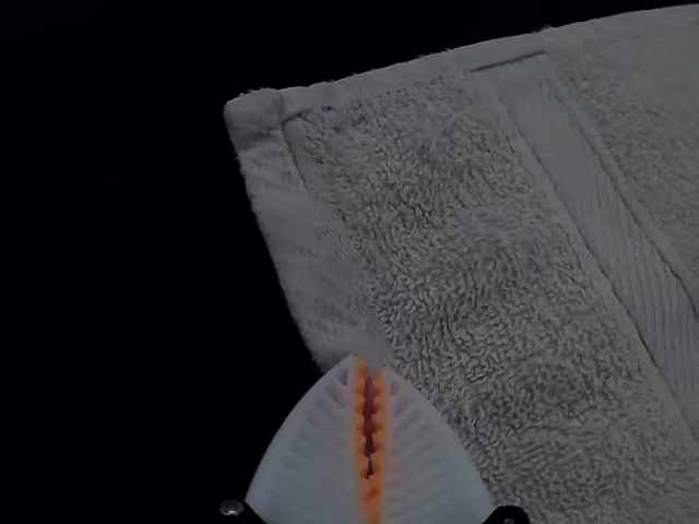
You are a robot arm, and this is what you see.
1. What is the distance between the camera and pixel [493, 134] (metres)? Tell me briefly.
Estimated at 0.147 m.
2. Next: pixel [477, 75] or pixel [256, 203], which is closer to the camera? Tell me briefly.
Closer: pixel [256, 203]
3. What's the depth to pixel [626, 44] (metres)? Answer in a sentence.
Pixel [626, 44] sits about 0.170 m away.
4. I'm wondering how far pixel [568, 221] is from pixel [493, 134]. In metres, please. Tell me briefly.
roughly 0.029 m
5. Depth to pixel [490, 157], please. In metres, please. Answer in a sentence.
That's 0.143 m.
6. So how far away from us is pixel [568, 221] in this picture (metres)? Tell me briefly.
0.140 m from the camera.
